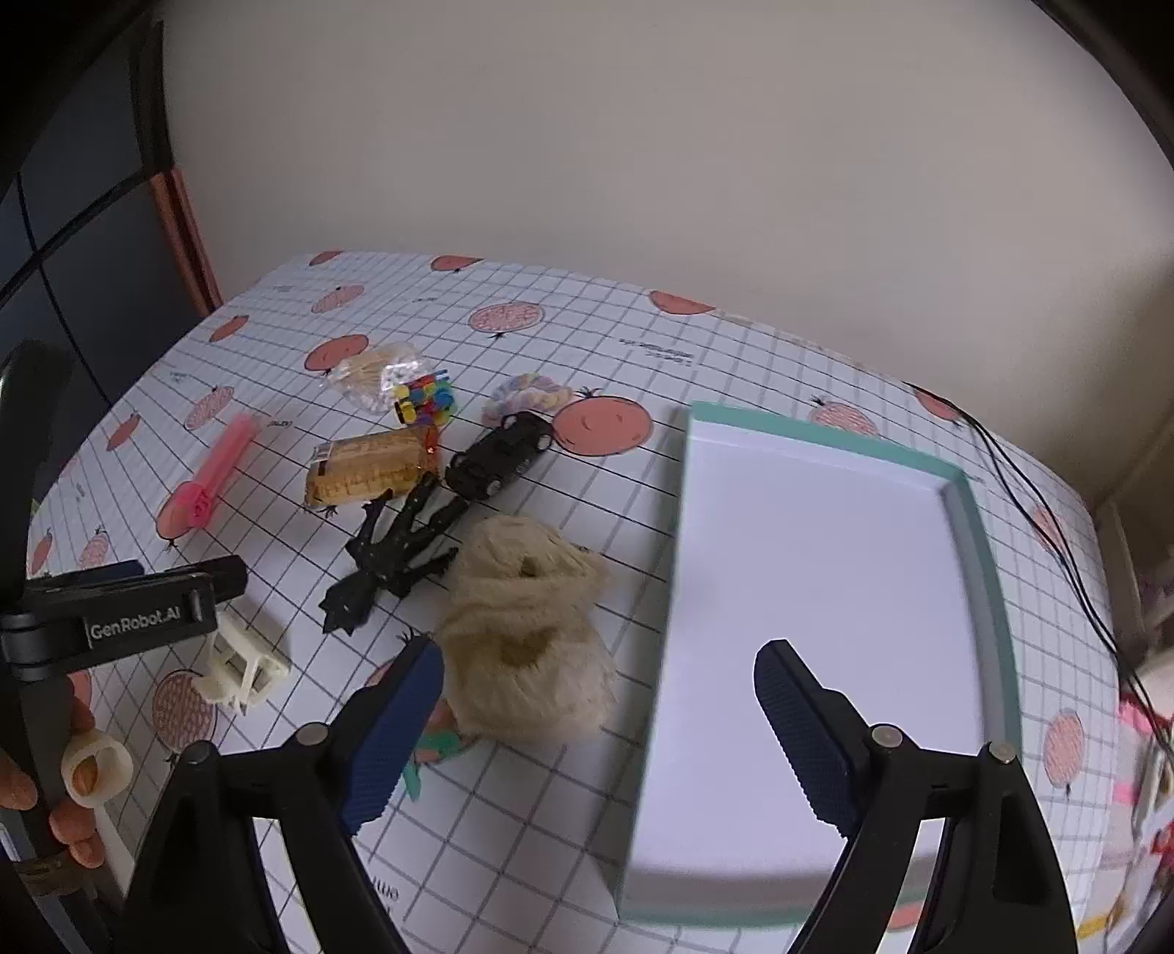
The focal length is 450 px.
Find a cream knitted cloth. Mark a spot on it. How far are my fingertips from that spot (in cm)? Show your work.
Where the fingertips would meet: at (599, 642), depth: about 12.9 cm
Cream knitted cloth: at (527, 667), depth: about 18.6 cm
Ahead = object depth - fingertip depth = 18.6 - 12.9 = 5.7 cm
Right of the fingertips: about -3.0 cm
Down from the fingertips: about 2.8 cm
Total distance = sqrt(ahead^2 + right^2 + down^2) = sqrt(5.7^2 + (-3.0)^2 + 2.8^2) = 7.0 cm
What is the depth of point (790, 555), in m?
0.255
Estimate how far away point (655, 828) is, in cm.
17.1
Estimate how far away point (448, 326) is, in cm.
39.9
